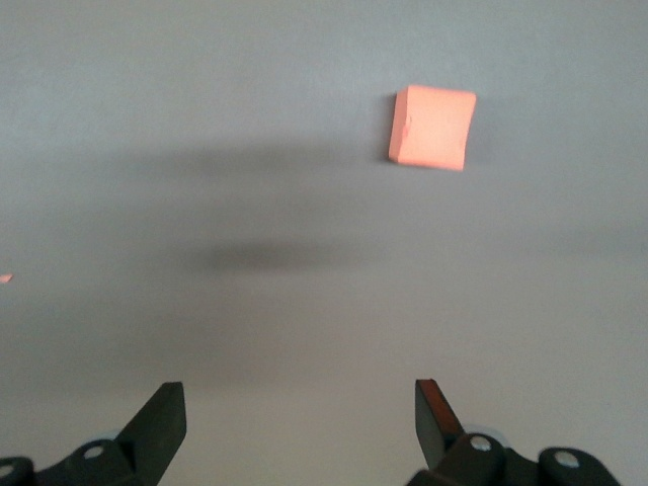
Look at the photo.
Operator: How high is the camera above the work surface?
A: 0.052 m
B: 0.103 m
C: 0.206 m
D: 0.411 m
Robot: D
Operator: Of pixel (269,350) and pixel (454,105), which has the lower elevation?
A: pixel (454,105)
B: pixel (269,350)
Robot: B
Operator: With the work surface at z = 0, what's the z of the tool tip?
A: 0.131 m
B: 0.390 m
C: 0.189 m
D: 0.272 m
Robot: D
